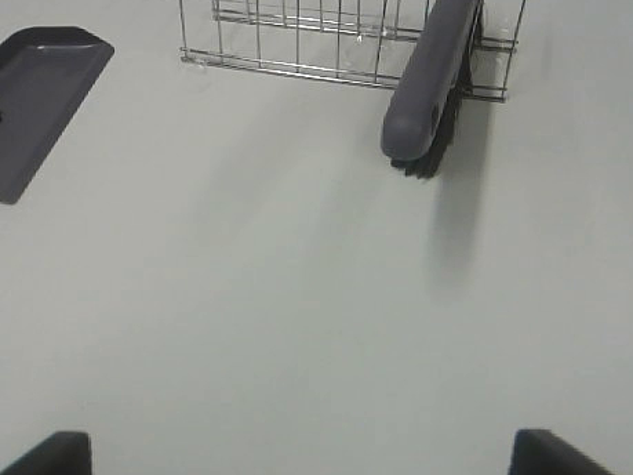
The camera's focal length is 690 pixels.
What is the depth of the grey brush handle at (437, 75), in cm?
41.4
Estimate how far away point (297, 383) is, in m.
0.415
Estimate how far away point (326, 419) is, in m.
0.399
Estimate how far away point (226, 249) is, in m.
0.487
